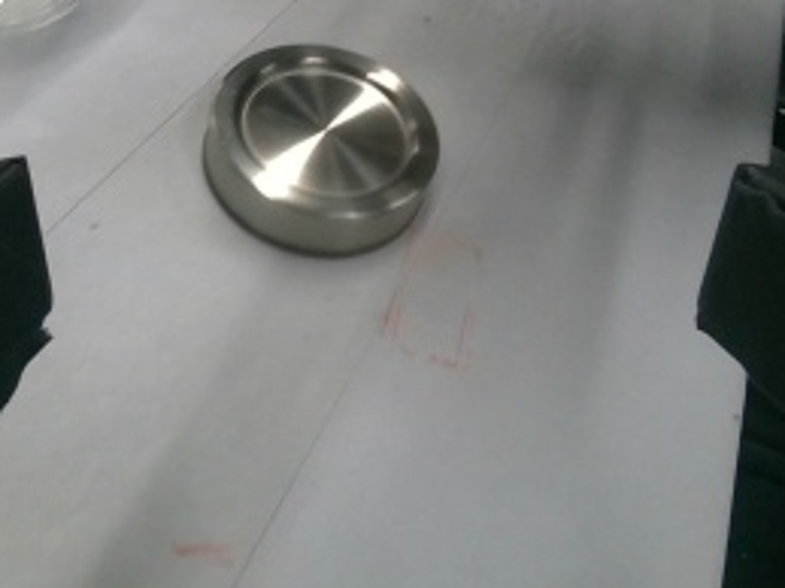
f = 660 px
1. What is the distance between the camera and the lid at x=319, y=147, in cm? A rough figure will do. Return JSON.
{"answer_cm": 20}
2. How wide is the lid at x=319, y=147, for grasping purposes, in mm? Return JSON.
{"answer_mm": 69}
